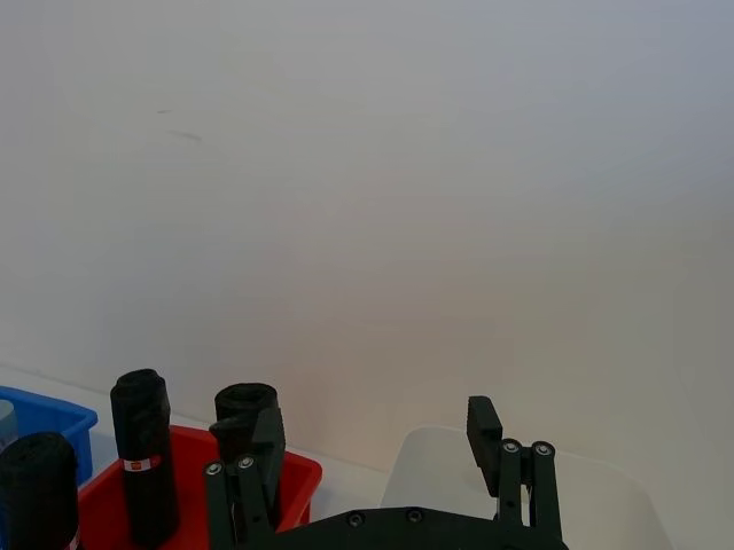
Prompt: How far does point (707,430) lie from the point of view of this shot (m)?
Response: 0.394 meters.

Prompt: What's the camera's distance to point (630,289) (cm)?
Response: 37.5 centimeters.

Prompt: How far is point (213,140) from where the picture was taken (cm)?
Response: 45.0 centimeters.

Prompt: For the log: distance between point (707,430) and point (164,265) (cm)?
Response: 56.7 centimeters.

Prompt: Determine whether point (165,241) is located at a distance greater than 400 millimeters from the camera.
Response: Yes.

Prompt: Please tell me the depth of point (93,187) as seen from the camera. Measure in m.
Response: 0.515 meters.

